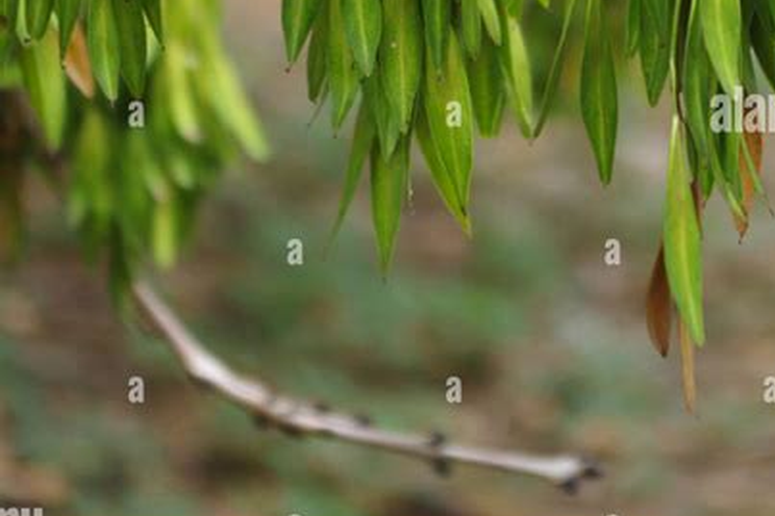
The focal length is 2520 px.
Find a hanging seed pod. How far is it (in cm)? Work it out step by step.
Location: (683, 237)
Opposite edges: (675, 116), (695, 343)
Apparent size = √((695 − 675)² + (343 − 116)²) = 228 px
Real size ≈ 3.8 cm
Distance from the camera = focal length × real size ÷ apparent size = 2520 × 3.8 ÷ 228 = 42.0 cm
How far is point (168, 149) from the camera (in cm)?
69.2
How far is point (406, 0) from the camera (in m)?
0.43
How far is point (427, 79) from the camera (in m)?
0.44
